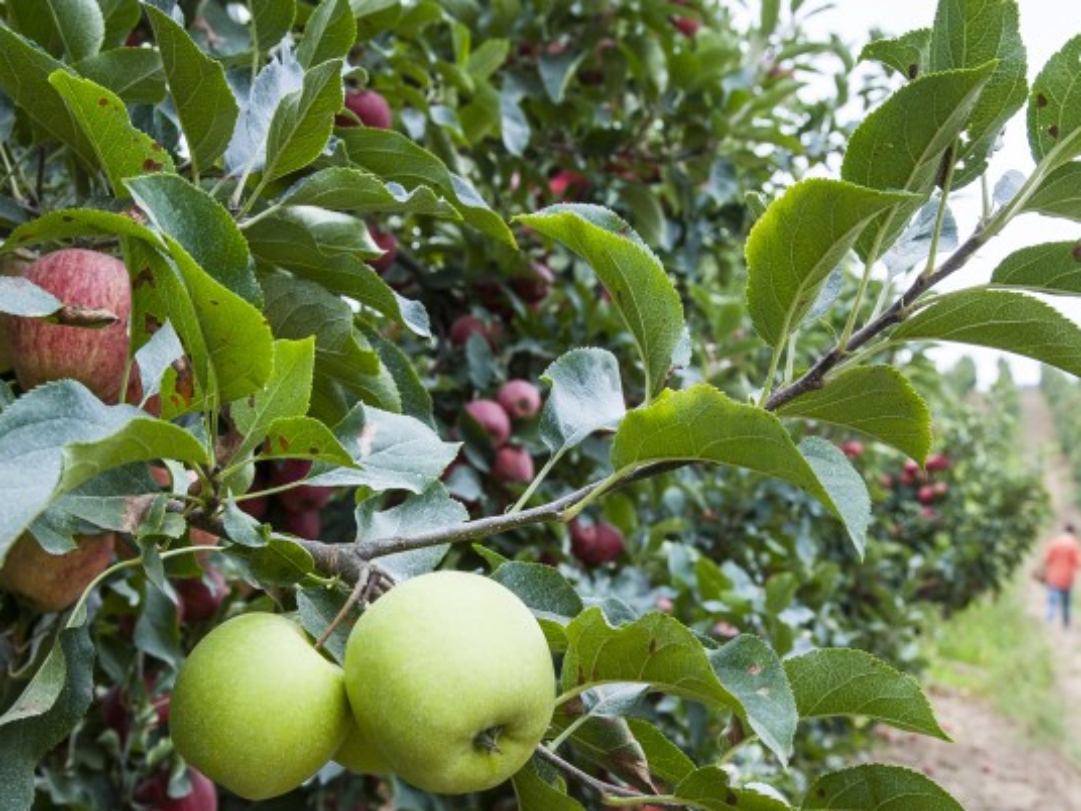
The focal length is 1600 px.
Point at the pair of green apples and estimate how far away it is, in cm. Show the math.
Pixel: (388, 697)
Opposite edges: (170, 721), (553, 668)
Apparent size = sqrt((553 - 170)**2 + (721 - 668)**2) = 387 px
Real size ~ 13.8 cm
Distance from the camera = focal length * real size / apparent size = 1600 * 13.8 / 387 = 57.1 cm
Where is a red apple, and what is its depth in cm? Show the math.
Pixel: (77, 323)
Opposite edges: (65, 378), (91, 251)
Apparent size = sqrt((91 - 65)**2 + (378 - 251)**2) = 130 px
Real size ~ 5.6 cm
Distance from the camera = focal length * real size / apparent size = 1600 * 5.6 / 130 = 68.9 cm
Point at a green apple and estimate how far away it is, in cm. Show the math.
Pixel: (450, 680)
Opposite edges: (412, 580), (491, 785)
Apparent size = sqrt((491 - 412)**2 + (785 - 580)**2) = 220 px
Real size ~ 7.7 cm
Distance from the camera = focal length * real size / apparent size = 1600 * 7.7 / 220 = 56.0 cm
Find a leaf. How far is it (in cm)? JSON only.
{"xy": [23, 471], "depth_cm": 49.6}
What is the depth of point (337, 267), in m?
0.72
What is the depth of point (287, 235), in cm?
71.2
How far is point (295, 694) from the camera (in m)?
0.58
